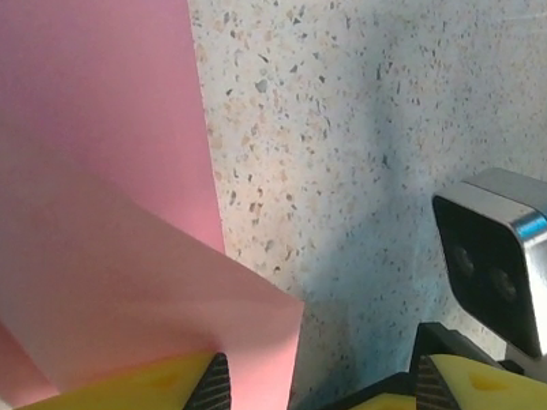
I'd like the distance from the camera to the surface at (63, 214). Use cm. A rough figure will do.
8

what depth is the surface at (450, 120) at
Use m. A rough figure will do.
0.24

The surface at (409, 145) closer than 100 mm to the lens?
No.

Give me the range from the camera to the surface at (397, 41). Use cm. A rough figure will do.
19

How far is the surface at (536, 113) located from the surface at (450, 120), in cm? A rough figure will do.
16

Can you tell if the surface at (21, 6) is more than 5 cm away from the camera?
Yes.

